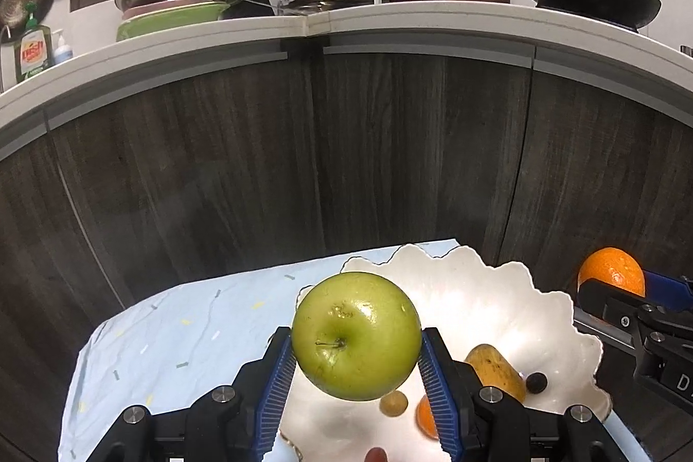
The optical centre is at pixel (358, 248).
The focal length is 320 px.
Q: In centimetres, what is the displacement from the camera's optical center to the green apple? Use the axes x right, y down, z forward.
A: (0.0, 2.4, 9.8)
